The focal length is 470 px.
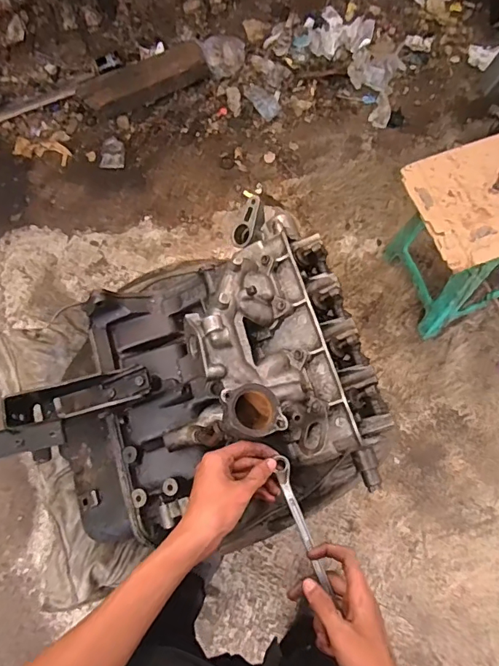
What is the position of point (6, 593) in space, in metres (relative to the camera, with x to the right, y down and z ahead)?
(-0.640, 0.687, 1.228)

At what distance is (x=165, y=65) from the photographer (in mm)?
1586

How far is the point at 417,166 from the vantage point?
1106 millimetres

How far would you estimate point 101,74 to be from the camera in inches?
62.62

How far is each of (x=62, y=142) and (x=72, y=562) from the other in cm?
139.7

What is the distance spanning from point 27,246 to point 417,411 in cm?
133.2

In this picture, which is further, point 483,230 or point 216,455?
point 483,230

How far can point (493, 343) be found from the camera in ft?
4.695

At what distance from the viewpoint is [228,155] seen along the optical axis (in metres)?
1.628

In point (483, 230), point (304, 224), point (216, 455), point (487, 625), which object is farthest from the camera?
point (304, 224)

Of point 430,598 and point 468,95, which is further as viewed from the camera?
point 468,95

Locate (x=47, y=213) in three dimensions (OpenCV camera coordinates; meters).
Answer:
(-0.666, -0.395, 1.584)

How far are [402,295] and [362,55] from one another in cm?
85.9

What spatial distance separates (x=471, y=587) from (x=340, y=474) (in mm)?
725

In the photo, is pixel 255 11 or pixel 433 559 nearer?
pixel 433 559

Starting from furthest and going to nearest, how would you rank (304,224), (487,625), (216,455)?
1. (304,224)
2. (487,625)
3. (216,455)

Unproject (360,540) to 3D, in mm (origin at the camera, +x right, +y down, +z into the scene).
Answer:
(304, 568, 1273)

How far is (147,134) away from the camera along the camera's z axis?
166.6 centimetres

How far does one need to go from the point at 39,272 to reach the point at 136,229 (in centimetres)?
34.0

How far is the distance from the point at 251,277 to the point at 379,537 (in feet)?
3.171

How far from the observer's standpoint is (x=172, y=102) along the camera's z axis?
165.3cm

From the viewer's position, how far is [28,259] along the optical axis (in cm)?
154.2

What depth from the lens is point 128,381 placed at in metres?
0.677
